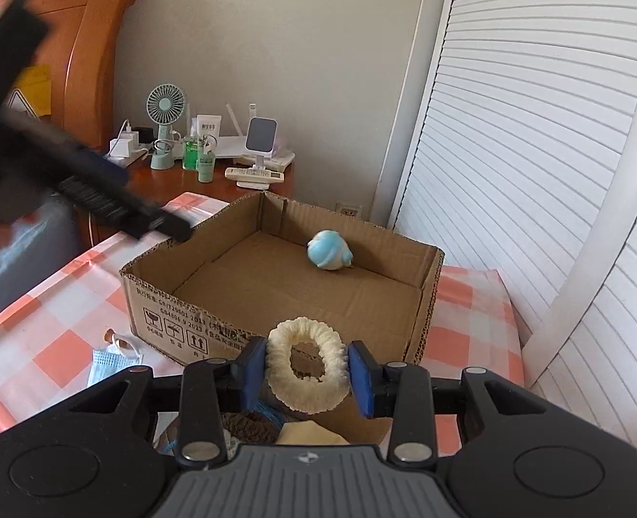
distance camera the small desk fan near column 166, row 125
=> 30.7 in
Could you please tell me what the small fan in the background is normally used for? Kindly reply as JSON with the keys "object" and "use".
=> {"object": "small fan", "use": "blowing air to keep a person cool"}
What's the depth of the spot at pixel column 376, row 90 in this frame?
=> 37.3 in
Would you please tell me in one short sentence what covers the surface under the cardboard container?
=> It is covered with a red and white checked cloth.
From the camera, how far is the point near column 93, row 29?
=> 25.0 in
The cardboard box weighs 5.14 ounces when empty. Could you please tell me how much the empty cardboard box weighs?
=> The empty cardboard box weighs 5.14 ounces.
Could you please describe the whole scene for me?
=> A black gripper with blue pads is in front of an open cardboard box, with a cream fluffy ring visible between its jaws. The box holds a small light blue and white object and sits on a checked cloth in a room. Behind it are a wooden piece of furniture with various small items on top, a plain wall and white louvred doors.
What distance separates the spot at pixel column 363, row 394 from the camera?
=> 4.0 in
